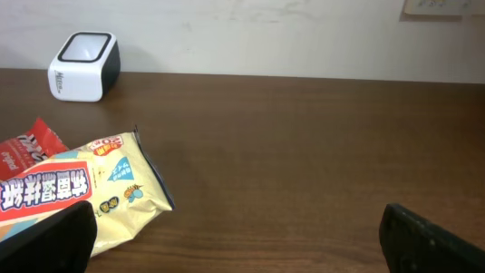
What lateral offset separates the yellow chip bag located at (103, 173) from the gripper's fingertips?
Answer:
Left by 13cm.
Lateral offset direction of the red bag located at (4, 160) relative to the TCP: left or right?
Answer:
Left.
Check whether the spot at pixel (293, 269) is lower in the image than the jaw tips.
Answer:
Yes.
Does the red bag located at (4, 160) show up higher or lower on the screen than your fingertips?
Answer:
Higher.
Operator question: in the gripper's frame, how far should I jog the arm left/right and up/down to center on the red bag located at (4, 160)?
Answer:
Left by 25cm; down by 11cm.
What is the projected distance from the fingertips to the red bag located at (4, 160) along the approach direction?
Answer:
Around 19cm.
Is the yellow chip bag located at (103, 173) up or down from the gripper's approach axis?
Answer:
Down.
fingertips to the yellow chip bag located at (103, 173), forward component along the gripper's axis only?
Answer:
Around 16cm.
